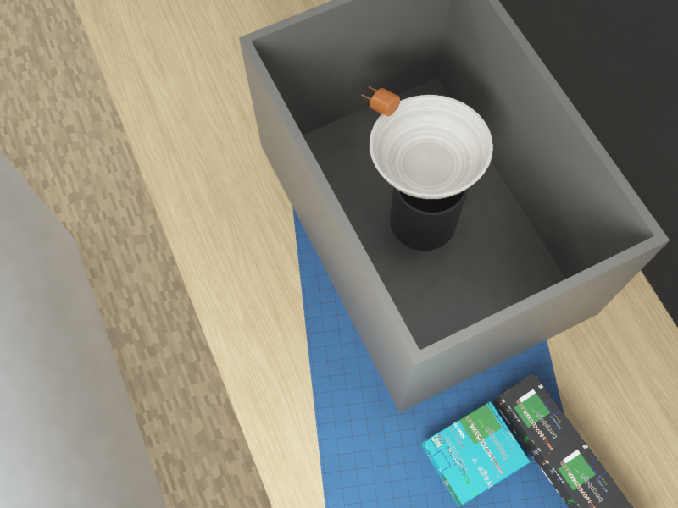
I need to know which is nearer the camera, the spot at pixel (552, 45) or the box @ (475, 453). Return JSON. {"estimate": "box @ (475, 453)"}
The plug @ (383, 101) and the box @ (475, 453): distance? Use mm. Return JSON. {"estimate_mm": 385}
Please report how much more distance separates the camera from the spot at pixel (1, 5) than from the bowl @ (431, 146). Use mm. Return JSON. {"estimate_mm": 1326}
